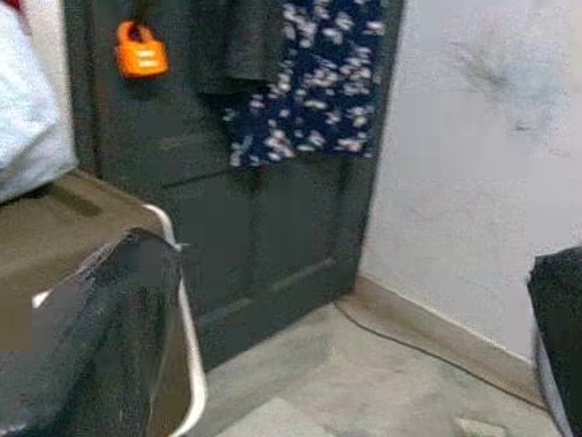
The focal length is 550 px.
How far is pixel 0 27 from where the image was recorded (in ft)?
1.599

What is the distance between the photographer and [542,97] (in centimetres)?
117.4

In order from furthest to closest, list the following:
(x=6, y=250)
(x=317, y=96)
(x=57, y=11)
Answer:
(x=317, y=96), (x=57, y=11), (x=6, y=250)

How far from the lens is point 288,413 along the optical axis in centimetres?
117.5

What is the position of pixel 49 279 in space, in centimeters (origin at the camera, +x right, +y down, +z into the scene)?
(-17.1, 4.3, 38.9)

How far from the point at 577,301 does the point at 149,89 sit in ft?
3.031

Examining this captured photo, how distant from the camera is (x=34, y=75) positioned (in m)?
0.493

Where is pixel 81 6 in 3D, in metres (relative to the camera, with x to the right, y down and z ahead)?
(-0.305, -0.309, 0.814)

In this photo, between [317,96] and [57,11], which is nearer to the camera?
[57,11]

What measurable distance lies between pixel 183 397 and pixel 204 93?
651 millimetres

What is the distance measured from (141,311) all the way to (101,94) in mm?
866

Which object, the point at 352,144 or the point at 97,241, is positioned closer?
the point at 97,241

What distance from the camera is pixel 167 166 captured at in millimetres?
1000

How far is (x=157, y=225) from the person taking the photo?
0.459 metres

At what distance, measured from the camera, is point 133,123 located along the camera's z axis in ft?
3.045

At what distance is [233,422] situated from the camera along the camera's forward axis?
1140 millimetres

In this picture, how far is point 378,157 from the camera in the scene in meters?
1.480

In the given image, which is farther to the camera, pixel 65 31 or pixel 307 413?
pixel 307 413

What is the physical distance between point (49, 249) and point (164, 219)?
0.329ft

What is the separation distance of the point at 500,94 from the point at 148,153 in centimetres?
79.5

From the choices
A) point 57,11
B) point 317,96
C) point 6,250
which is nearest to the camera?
point 6,250

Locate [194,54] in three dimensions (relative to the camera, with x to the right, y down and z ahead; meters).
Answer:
(-0.168, -0.285, 0.965)

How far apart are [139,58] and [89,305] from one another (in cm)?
85.7
